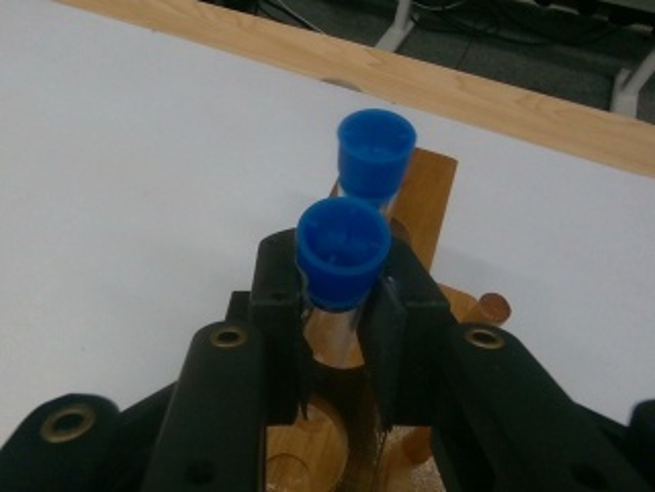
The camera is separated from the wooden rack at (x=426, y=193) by 14.3 centimetres.
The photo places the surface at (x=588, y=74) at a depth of 157.4 centimetres.
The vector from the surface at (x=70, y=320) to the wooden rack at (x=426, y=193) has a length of 16.3 centimetres.
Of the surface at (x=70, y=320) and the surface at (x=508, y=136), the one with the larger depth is the surface at (x=508, y=136).
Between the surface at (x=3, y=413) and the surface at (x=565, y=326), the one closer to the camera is the surface at (x=3, y=413).
